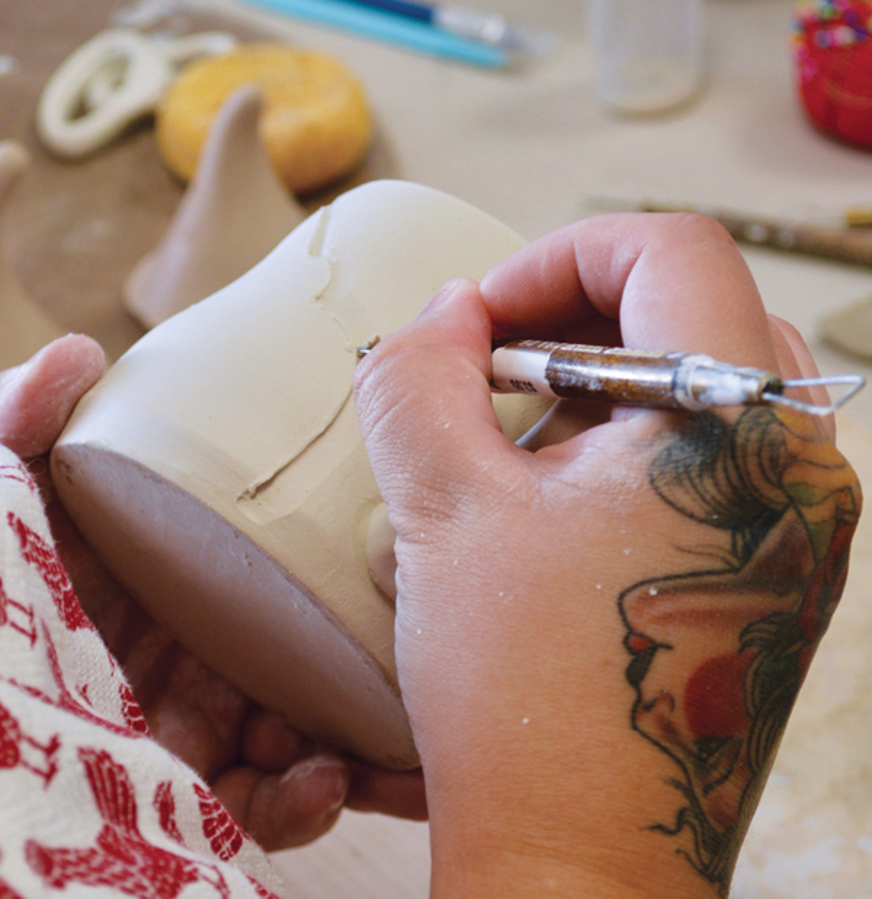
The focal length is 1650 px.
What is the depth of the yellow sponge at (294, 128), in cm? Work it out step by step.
Edges: (156, 119), (371, 119)
Real span ≈ 7.9 cm
Apparent span = 371 − 156 = 215 px
Distance = focal length × real span / apparent span = 1650 × 7.9 / 215 = 60.6 cm
